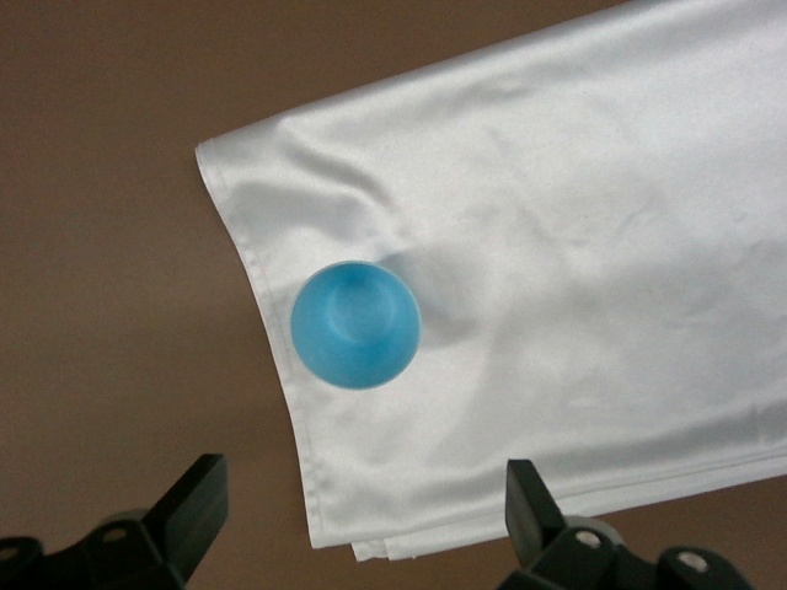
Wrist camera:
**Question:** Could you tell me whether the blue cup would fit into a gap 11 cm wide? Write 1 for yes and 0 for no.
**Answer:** 1

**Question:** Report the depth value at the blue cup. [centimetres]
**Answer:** Approx. 26.8 cm

